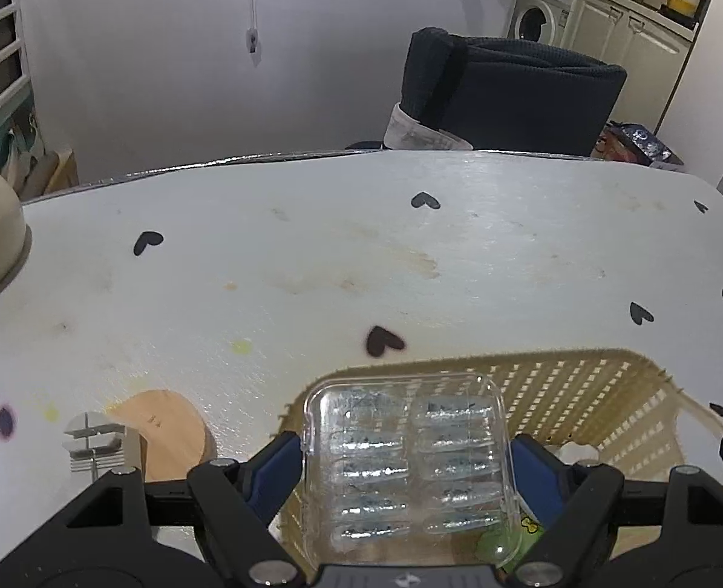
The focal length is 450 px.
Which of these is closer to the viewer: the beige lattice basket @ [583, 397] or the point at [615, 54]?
The beige lattice basket @ [583, 397].
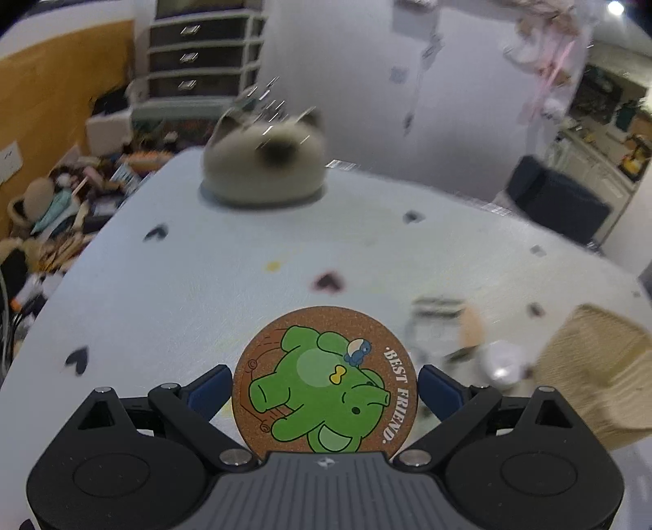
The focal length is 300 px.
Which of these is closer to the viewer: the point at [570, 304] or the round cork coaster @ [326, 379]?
The round cork coaster @ [326, 379].
